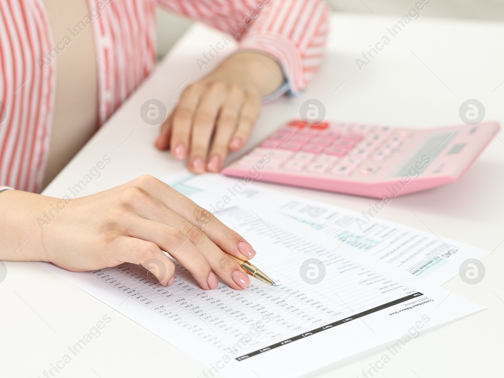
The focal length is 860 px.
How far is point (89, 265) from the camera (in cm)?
54.8
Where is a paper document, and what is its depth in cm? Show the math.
Position in the image: (282, 314)
Edge pixels: (46, 266), (476, 310)
Span in pixels = sqrt((476 - 46)^2 + (310 - 266)^2) = 432 px
Actual span: about 26.0 cm
Distance = focal length * actual span / span in pixels = 860 * 26.0 / 432 = 51.8 cm
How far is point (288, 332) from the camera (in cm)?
50.1
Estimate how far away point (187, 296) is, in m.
0.536
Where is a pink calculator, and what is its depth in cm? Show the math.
Position in the image: (364, 157)
Edge pixels: (222, 170), (483, 149)
Span in pixels = sqrt((483 - 222)^2 + (170 - 149)^2) = 262 px
Actual span: about 20.0 cm
Distance = focal length * actual span / span in pixels = 860 * 20.0 / 262 = 65.6 cm
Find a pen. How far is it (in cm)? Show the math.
Position in the image: (254, 271)
Edge pixels: (232, 256), (275, 284)
Span in pixels = sqrt((275 - 232)^2 + (284 - 256)^2) = 51 px
Actual span: about 3.2 cm
Distance = focal length * actual span / span in pixels = 860 * 3.2 / 51 = 54.0 cm
